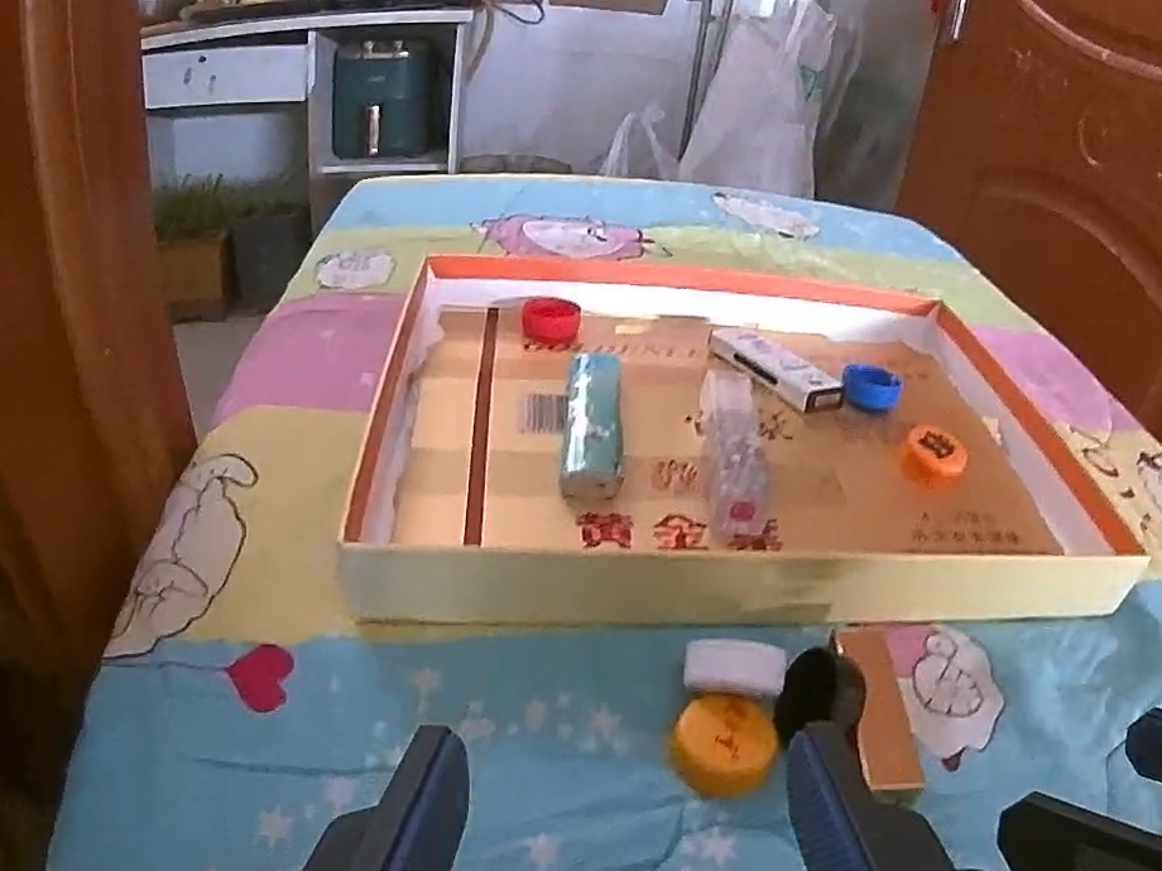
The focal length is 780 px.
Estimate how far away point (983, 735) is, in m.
0.231
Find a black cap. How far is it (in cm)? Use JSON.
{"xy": [819, 683], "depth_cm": 22.3}
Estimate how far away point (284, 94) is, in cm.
135.7
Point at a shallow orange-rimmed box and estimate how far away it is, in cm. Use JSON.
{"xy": [743, 588], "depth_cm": 24.5}
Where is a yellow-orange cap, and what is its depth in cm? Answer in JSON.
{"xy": [724, 742], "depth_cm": 21.0}
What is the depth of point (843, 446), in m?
0.338
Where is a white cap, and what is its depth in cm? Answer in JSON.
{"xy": [736, 667], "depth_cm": 21.6}
